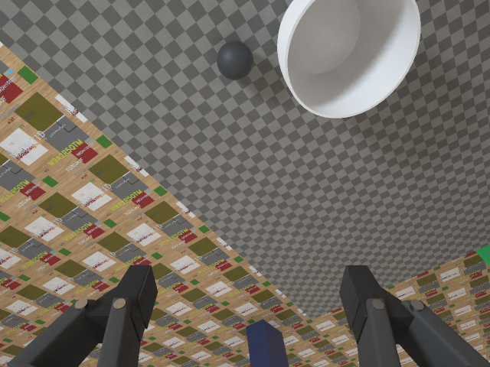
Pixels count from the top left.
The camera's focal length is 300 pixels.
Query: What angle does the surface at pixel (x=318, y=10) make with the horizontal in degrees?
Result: 0°.
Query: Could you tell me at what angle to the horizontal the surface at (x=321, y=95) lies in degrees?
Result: 81°.
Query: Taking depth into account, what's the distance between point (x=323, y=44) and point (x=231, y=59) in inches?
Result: 5.2 inches.
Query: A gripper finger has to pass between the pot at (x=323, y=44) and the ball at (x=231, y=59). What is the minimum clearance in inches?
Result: 1.2 inches.
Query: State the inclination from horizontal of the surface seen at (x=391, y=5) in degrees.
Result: 84°.
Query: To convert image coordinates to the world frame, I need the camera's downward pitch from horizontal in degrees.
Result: 52°.
